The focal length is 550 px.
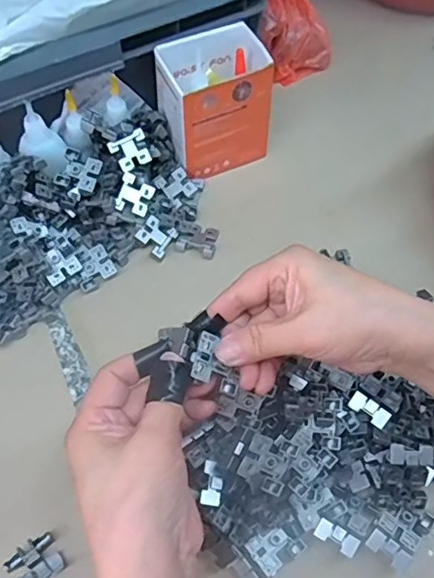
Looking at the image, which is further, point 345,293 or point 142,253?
point 142,253

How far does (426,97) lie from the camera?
62.5 centimetres

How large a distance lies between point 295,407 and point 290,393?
11 millimetres

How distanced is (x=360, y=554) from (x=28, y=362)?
27.0 centimetres

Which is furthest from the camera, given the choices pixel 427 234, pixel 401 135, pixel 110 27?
pixel 401 135

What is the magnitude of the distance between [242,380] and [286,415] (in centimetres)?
4.6

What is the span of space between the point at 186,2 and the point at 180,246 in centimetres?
19.8

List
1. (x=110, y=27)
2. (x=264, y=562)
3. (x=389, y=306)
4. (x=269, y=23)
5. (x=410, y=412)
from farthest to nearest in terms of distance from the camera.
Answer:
(x=269, y=23) > (x=110, y=27) > (x=410, y=412) > (x=264, y=562) > (x=389, y=306)

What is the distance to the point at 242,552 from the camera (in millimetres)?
327

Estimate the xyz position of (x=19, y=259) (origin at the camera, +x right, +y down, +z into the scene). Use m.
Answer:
(-0.150, -0.022, 0.428)

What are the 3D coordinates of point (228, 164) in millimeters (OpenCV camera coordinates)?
(11, -115, 515)

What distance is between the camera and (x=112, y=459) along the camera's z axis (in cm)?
25.9

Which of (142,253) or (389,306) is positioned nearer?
(389,306)

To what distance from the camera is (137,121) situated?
0.483 m

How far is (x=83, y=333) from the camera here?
428 mm

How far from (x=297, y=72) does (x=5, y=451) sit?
474 millimetres

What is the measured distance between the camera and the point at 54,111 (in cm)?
45.1

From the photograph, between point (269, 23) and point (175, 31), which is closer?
point (175, 31)

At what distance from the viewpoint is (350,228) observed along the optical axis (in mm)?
492

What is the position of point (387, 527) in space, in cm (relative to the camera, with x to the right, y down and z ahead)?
(10.9, 15.2, 33.6)

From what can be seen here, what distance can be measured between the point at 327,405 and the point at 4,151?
0.326 meters

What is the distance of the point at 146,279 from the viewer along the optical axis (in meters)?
0.450

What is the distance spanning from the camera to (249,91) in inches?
18.00
